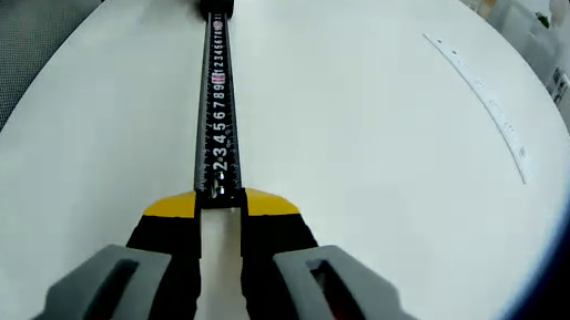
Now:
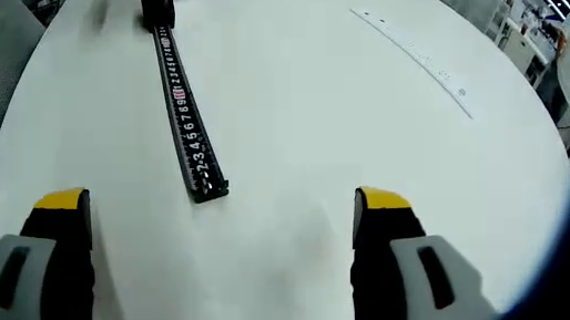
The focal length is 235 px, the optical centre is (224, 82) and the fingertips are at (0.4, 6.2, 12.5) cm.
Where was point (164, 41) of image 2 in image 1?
[217, 24]
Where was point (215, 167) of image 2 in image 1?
[235, 170]
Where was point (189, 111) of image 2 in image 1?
[224, 98]
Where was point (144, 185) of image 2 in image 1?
[150, 171]
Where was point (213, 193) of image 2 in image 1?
[222, 200]
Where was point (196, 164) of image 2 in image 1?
[214, 160]
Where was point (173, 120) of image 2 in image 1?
[203, 105]
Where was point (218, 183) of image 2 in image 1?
[232, 189]
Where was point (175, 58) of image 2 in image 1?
[224, 41]
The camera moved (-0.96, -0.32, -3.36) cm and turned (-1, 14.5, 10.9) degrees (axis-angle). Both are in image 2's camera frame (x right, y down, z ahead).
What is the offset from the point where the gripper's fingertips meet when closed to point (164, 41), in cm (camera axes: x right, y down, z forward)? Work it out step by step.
In image 1: (217, 24)
Lens distortion: too large to triangulate
Estimated depth ≈ 28.9 cm
Right of the camera ≈ -7.7 cm
Down from the camera ≈ -5.2 cm
Offset = (right, down, depth) − fingertips = (-7.7, -5.2, 28.9) − (0.4, 6.2, 12.5) = (-8.1, -11.4, 16.4) cm
Between the fingers? no
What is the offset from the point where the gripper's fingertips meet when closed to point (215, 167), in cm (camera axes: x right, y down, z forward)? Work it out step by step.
In image 1: (235, 170)
Lens distortion: too large to triangulate
Estimated depth ≈ 15.8 cm
Right of the camera ≈ -0.7 cm
Down from the camera ≈ 6.1 cm
Offset = (right, down, depth) − fingertips = (-0.7, 6.1, 15.8) − (0.4, 6.2, 12.5) = (-1.1, -0.1, 3.3) cm
Between the fingers? no
